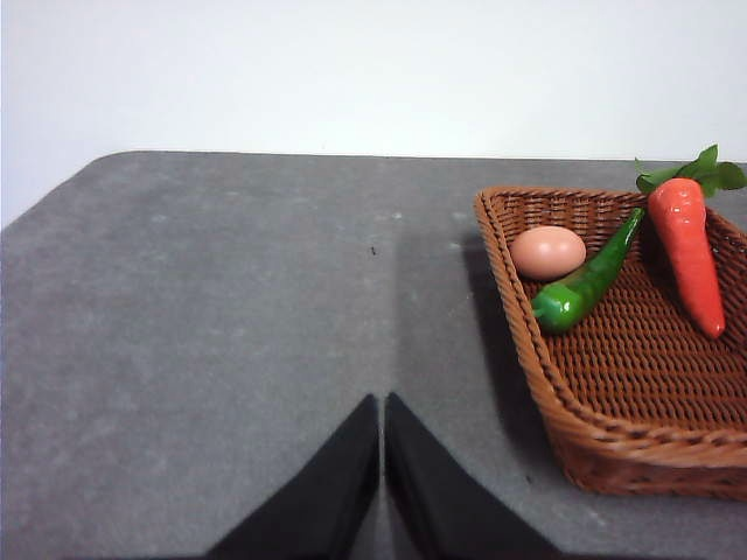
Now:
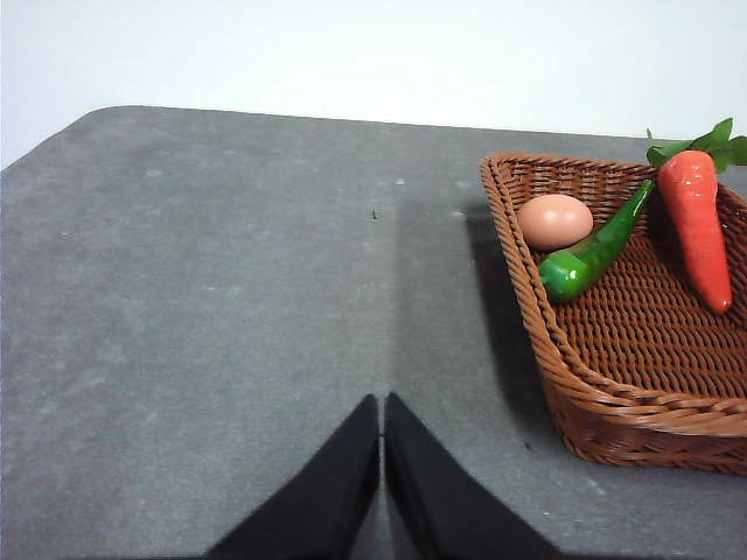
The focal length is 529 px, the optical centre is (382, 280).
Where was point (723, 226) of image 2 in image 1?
[713, 251]
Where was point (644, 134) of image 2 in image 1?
[635, 161]
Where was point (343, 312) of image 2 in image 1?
[345, 350]
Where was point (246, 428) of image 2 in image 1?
[253, 471]
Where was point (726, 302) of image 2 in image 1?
[719, 327]
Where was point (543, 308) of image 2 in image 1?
[536, 344]
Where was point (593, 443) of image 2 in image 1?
[592, 475]
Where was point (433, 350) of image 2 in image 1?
[434, 385]
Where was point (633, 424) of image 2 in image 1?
[626, 458]
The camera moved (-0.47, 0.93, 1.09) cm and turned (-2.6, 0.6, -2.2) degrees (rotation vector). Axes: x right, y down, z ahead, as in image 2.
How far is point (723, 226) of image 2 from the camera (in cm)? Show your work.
Same point in image 1: (713, 251)
Lens distortion: small
With the camera's turn undone = (713, 251) rotated by (2.6, -0.6, 2.2) degrees = (708, 240)
Parallax in x = 708 - 723 = -15 px
Pixels from centre = 708 - 382 = 326 px
Depth = (focal length · move right - pixels from centre · move ahead) / parallax = (529 · (-0.47) - 326 · 1.09) / (-15) = (-248.63 - 355.34) / (-15) = -603.97 / (-15) = 40.3 cm
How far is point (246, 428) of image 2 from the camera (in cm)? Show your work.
Same point in image 1: (253, 471)
Lens distortion: small
With the camera's turn undone = (253, 471) rotated by (2.6, -0.6, 2.2) degrees = (242, 440)
Parallax in y = 440 - 428 = 12 px
Pixels from centre = 440 - 280 = 160 px
Depth = (focal length · move down - pixels from centre · move ahead) / parallax = (529 · 0.93 - 160 · 1.09) / 12 = (491.97 - 174.4) / 12 = 317.57 / 12 = 26.5 cm
